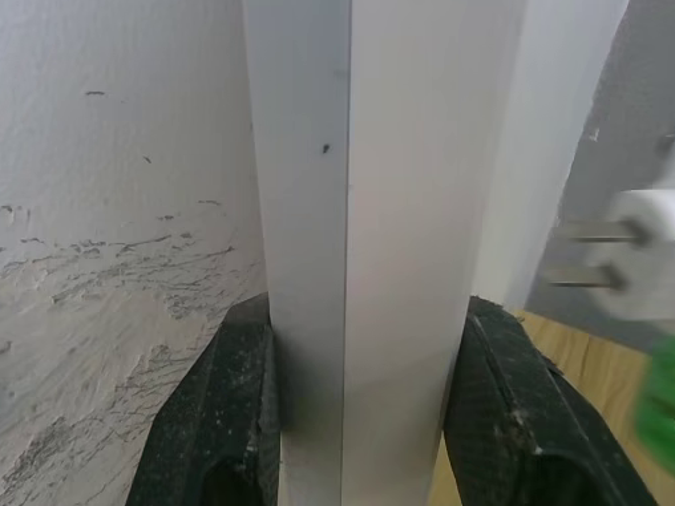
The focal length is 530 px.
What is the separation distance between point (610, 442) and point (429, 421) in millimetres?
27

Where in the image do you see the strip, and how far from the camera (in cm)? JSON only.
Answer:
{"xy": [397, 215], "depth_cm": 6.4}

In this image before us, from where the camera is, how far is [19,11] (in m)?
0.12

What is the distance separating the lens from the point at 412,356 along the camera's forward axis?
0.243ft

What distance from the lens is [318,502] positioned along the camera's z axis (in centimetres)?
9.2

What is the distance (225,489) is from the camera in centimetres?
6.1

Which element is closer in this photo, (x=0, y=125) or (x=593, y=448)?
(x=593, y=448)

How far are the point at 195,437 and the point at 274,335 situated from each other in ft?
0.07

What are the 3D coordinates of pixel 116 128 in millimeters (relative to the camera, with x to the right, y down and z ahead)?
(-65, -37, 151)

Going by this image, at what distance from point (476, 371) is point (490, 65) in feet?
0.13

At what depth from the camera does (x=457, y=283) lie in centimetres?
7.1

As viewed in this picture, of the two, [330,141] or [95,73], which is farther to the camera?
[95,73]

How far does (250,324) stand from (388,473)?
0.04 metres

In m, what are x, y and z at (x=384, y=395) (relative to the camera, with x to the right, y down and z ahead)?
(0.007, 0.021, 0.076)

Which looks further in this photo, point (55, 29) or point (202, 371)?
point (55, 29)

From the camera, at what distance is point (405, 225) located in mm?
65

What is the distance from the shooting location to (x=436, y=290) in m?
0.07

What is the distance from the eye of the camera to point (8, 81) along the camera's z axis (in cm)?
12.3
